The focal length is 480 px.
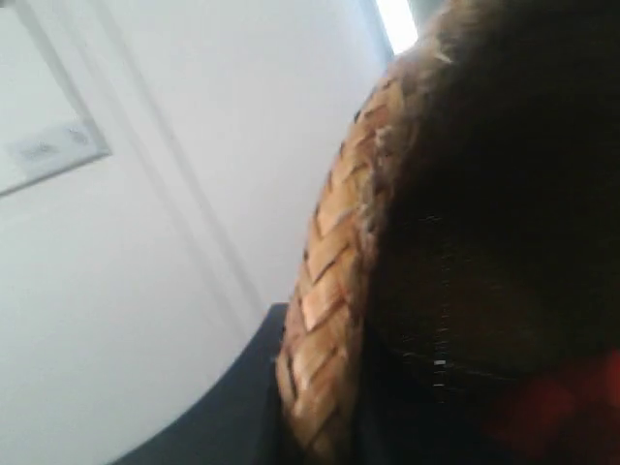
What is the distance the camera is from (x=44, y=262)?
0.859 metres

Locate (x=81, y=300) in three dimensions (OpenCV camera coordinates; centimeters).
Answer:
(-42.2, 16.7, 89.6)

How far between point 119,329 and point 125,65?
0.498 metres

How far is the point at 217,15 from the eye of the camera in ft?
2.926

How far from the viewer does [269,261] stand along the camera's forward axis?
102.6cm

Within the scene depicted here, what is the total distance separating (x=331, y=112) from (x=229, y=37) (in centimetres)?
25.8

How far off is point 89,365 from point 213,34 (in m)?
0.674

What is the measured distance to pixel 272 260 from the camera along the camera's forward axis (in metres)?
1.028

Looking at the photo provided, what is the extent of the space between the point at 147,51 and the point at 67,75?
0.458ft

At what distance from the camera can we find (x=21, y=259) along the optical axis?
84.4 cm

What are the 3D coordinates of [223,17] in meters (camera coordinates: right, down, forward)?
(-0.159, -0.361, 0.897)

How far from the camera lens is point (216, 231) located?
97.0 cm

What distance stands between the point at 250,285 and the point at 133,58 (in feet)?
1.632

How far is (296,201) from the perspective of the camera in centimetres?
102.3

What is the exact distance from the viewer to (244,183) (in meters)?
0.972

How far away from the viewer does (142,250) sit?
92.1 cm

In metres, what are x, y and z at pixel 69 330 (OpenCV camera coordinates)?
(-0.446, 0.223, 0.898)

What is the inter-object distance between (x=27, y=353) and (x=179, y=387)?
0.295m
